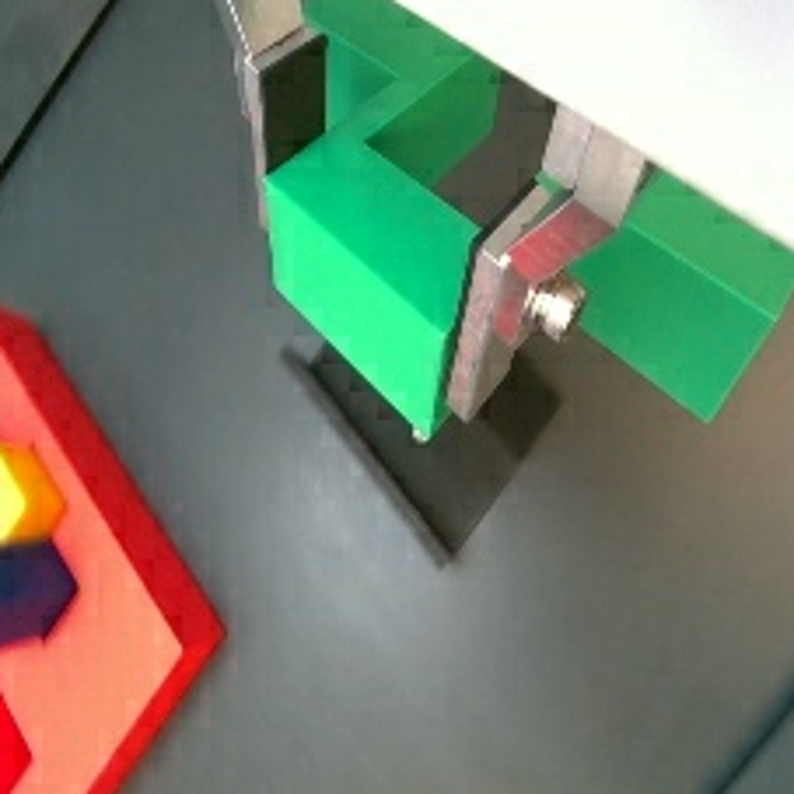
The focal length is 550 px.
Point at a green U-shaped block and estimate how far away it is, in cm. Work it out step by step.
Location: (365, 246)
Edges: (266, 187), (469, 222)
Apparent span = sqrt((469 - 266)^2 + (222 - 187)^2) = 206 px
True span: about 5.7 cm
Depth = focal length * true span / apparent span = 550 * 5.7 / 206 = 15.2 cm
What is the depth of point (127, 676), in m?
0.294
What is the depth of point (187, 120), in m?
0.390
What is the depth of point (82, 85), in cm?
41.9
